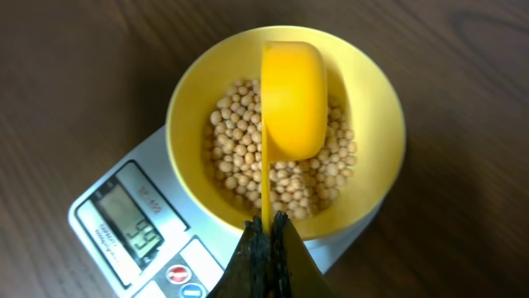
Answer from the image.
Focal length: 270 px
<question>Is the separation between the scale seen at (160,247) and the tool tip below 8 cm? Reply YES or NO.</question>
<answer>NO</answer>
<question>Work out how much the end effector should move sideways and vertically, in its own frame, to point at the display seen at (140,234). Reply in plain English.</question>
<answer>The gripper should go 8.1 cm to the left and 5.6 cm down.</answer>
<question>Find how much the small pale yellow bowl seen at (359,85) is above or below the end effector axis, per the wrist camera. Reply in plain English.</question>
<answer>4.0 cm up in the tool frame.</answer>
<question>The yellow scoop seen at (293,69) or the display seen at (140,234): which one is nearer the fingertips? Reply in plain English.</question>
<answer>It would be the yellow scoop.</answer>
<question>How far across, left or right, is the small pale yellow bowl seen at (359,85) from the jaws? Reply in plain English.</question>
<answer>5.4 cm to the right, roughly.</answer>
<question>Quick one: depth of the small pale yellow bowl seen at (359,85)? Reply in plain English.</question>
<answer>About 15.1 cm.</answer>
